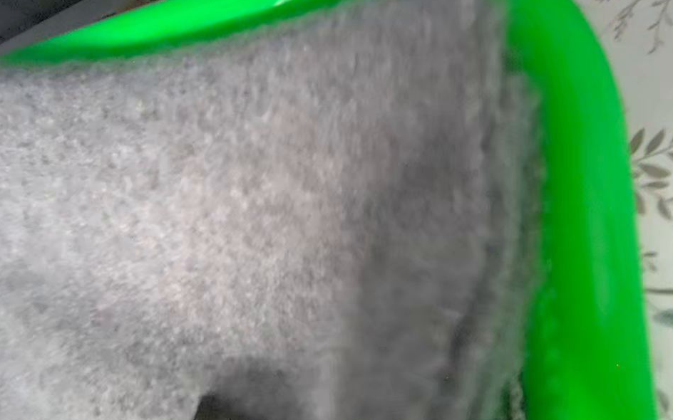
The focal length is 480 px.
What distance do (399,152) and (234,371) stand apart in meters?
0.080

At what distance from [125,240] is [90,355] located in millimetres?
42

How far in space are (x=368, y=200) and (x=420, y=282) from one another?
0.081 ft

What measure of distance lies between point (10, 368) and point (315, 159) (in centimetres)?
14.5

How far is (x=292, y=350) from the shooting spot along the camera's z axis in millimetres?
143

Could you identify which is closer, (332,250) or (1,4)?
(332,250)

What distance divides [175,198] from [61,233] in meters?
0.052

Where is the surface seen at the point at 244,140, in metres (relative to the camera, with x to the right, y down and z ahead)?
(-0.026, -0.019, 0.141)

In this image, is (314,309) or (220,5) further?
(220,5)

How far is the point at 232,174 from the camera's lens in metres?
0.144

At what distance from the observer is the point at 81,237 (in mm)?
171

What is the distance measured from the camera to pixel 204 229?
0.491ft

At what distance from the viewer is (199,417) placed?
15.2 cm

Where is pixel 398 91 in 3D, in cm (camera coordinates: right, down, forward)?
(1.7, -3.0, 12.6)

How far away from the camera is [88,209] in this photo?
16.6 centimetres

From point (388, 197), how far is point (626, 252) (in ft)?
0.197

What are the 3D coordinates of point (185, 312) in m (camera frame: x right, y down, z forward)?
(-0.047, 0.029, 0.156)

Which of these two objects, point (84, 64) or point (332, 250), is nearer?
point (332, 250)

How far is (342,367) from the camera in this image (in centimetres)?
13.3

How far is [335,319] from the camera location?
0.135 m

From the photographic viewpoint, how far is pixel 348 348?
13.2 centimetres

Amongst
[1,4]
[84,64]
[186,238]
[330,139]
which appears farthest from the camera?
[1,4]

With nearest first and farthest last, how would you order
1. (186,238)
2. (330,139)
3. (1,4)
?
(330,139) → (186,238) → (1,4)
